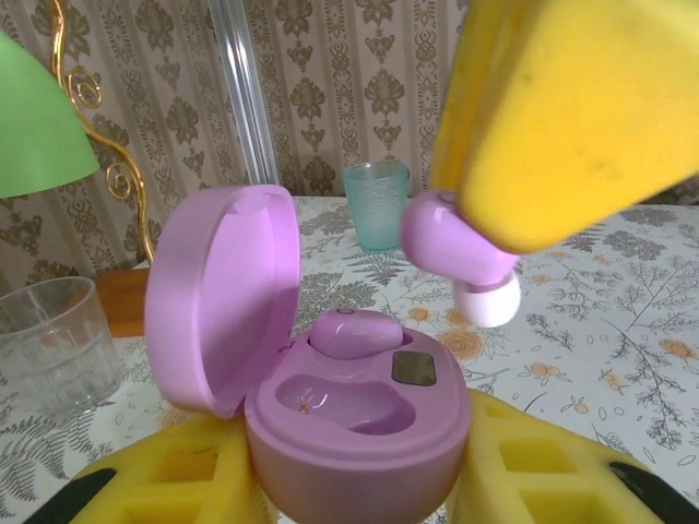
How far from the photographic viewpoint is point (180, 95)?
2.151 ft

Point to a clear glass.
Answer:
[49, 340]

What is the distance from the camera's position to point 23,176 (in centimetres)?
28.5

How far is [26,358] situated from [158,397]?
96 mm

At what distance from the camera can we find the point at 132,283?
495mm

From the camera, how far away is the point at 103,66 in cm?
53.8

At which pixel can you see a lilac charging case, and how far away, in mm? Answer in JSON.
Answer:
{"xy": [360, 438], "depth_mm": 61}

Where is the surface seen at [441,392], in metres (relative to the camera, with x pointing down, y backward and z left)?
(0.023, -0.074, -0.015)

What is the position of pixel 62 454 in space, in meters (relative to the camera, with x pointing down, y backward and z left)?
(0.138, -0.302, 0.208)

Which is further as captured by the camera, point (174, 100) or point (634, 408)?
point (174, 100)

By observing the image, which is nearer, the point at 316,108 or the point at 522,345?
the point at 522,345

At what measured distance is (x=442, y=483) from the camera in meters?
0.064

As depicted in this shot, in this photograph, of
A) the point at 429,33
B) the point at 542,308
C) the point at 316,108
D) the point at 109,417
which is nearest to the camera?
the point at 109,417

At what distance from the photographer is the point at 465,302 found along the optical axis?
7.6cm

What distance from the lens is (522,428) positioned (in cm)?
7.1

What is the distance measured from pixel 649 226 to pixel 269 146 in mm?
622

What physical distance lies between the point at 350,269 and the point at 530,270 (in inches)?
7.78

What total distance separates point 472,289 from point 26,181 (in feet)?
1.076

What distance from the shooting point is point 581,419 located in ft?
0.905
